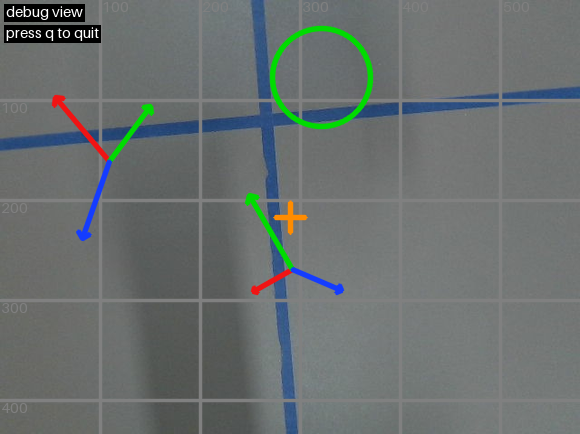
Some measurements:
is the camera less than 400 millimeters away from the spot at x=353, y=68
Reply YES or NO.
YES.

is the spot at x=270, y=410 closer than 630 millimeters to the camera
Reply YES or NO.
YES.

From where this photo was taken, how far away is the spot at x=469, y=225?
Approximately 343 millimeters.

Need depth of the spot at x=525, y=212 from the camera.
Approximately 341 millimeters.

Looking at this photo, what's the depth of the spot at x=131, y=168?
Approximately 346 millimeters.

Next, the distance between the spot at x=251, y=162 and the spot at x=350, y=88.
Approximately 101 millimeters.

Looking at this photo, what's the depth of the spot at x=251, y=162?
Approximately 344 millimeters.

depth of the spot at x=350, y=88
Approximately 338 millimeters.

